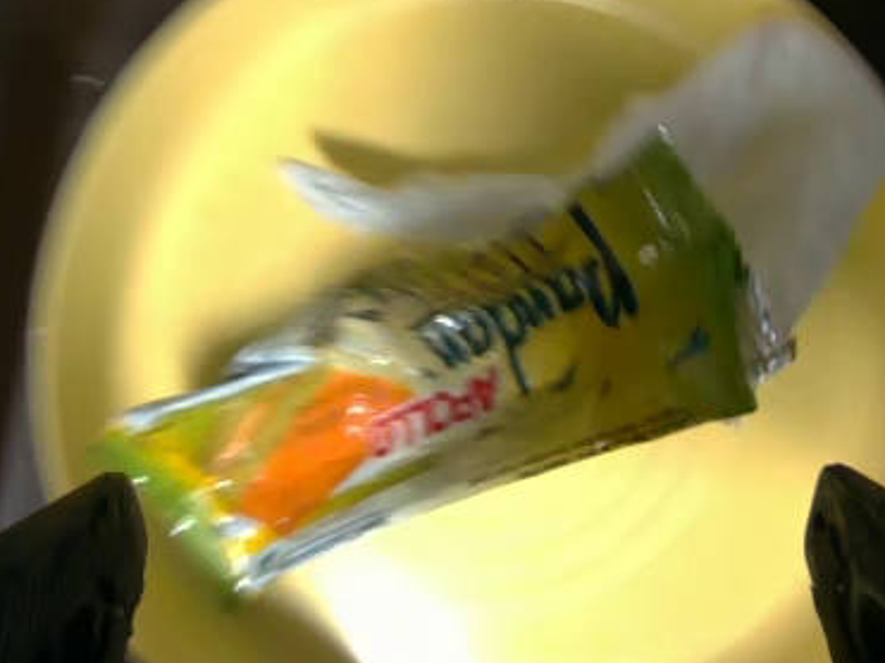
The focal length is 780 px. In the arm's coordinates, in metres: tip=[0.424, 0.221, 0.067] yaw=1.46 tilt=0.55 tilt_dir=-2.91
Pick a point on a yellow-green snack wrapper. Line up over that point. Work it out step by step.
Yellow-green snack wrapper: pixel (506, 356)
Going straight down, the gripper lands at: (513, 471)
Gap right in the picture ≈ 0.000 m
Gap up in the picture ≈ 0.021 m
Picture right, in the arm's axes = (cos(yaw), sin(yaw)) = (cos(1.46), sin(1.46)) = (0.111, 0.994)
Picture up, in the arm's axes = (-sin(yaw), cos(yaw)) = (-0.994, 0.111)
Move = gap right * picture right + gap up * picture up = 0.000 * (0.111, 0.994) + 0.021 * (-0.994, 0.111) = (-0.021, 0.002) m
Goal = tip + move = (0.424, 0.221) + (-0.021, 0.002) = (0.403, 0.223) m
Length of the move = sqrt((-0.021)^2 + 0.002^2) = 0.021 m
Already lined up (within 0.02 m)? 0.021 >= 0.02, so no
